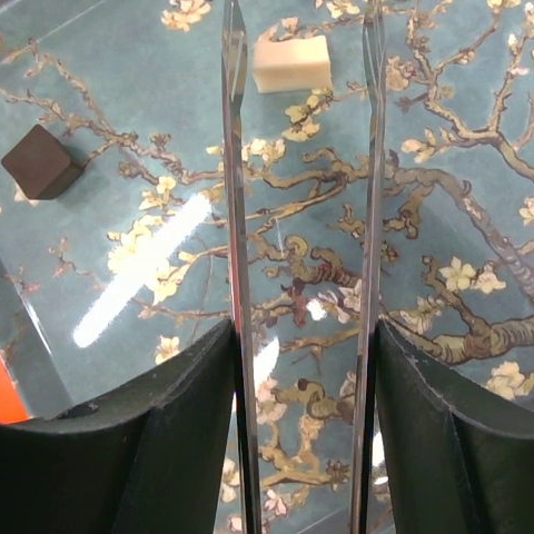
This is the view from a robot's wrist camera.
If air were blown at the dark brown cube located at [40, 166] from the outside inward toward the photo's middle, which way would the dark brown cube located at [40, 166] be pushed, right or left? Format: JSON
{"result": "right"}
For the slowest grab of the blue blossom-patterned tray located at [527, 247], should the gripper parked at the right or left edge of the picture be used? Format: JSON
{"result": "left"}
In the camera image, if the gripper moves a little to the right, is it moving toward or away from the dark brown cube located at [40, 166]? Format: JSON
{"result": "away from"}
